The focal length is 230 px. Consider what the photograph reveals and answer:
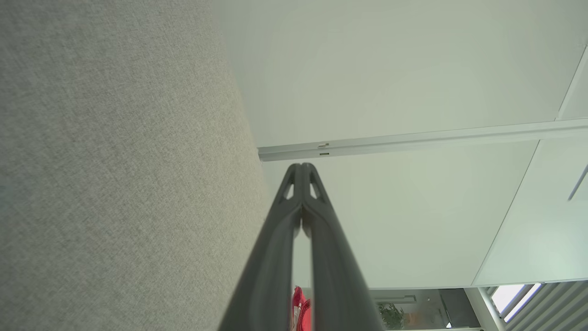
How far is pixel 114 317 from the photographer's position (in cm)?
13.5

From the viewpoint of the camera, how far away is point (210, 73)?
29.1cm

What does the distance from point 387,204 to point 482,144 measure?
0.366m

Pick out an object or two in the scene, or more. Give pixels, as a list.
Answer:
- garment (300, 308)

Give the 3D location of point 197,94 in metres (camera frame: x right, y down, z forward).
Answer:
(-0.110, -0.073, 0.252)

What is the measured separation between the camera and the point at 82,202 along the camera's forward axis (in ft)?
0.409

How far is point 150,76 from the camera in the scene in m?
0.184

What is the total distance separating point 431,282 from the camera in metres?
1.099

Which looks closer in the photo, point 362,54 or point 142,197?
point 142,197

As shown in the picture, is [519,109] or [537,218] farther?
[537,218]

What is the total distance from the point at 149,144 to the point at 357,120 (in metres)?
0.612

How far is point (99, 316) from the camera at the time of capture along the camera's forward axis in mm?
127

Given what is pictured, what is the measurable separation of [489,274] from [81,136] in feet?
4.852

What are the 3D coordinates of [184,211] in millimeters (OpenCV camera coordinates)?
(-104, 51, 210)

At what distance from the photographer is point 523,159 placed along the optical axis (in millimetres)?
687

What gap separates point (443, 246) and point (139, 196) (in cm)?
115.0

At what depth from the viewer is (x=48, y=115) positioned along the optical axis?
11.1 cm
